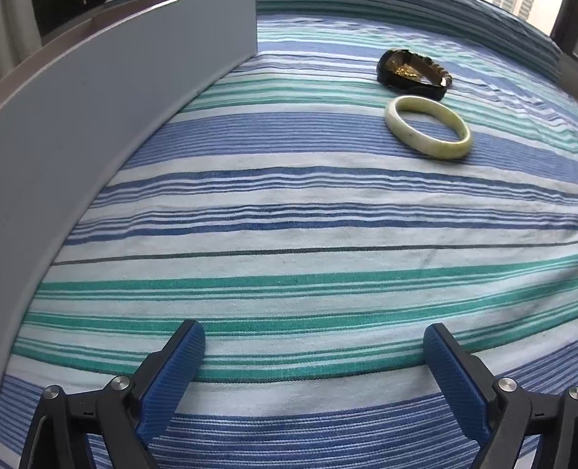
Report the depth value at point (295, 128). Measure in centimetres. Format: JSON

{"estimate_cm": 19.6}

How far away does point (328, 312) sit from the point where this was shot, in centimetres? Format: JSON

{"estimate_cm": 12.0}

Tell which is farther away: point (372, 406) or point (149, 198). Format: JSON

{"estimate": "point (149, 198)"}

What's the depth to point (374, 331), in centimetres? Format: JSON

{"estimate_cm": 11.4}

